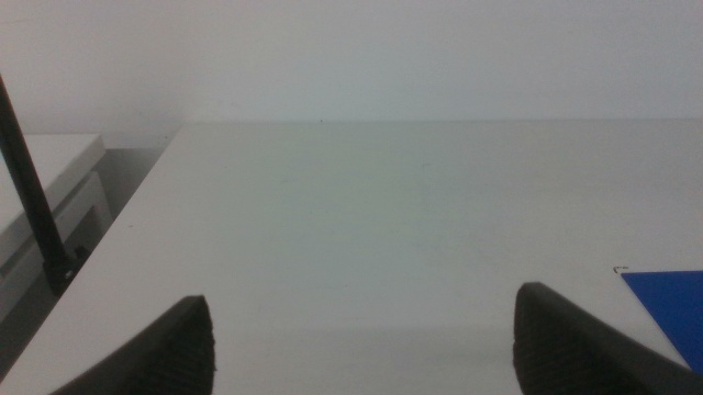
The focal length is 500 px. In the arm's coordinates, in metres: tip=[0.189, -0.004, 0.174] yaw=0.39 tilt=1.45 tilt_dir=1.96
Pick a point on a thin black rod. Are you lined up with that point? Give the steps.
Thin black rod: at (31, 192)
Where the gripper would land, going straight down: below the image
Error right in the image ≈ -0.257 m
Error up in the image ≈ 0.262 m
Image right, in the arm's axes = (cos(yaw), sin(yaw)) = (cos(0.39), sin(0.39)) = (0.925, 0.380)
Image up, in the arm's axes = (-sin(yaw), cos(yaw)) = (-0.380, 0.925)
Move = error right × image right + error up × image up = -0.257 × (0.925, 0.380) + 0.262 × (-0.380, 0.925) = (-0.337, 0.145) m
Goal = tip + move = (0.189, -0.004) + (-0.337, 0.145) = (-0.148, 0.141) m
Distance to move = √((-0.337)² + 0.145²) = 0.367 m
Lined up (within 0.02 m)? 0.367 ≥ 0.02, so no
